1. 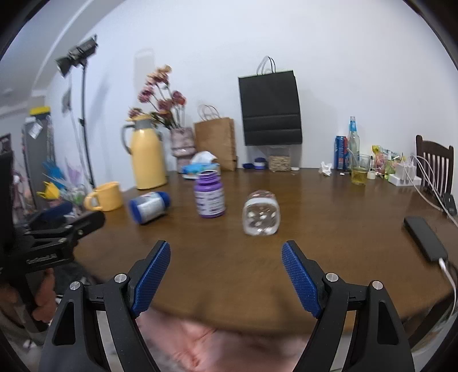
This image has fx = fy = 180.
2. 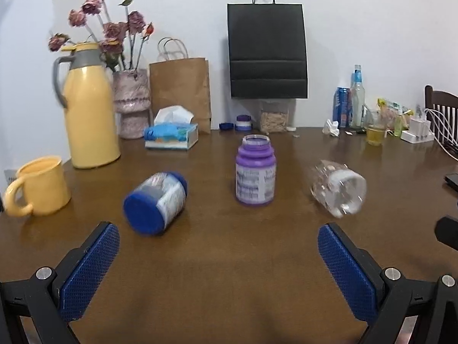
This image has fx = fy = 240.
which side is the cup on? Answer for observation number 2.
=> left
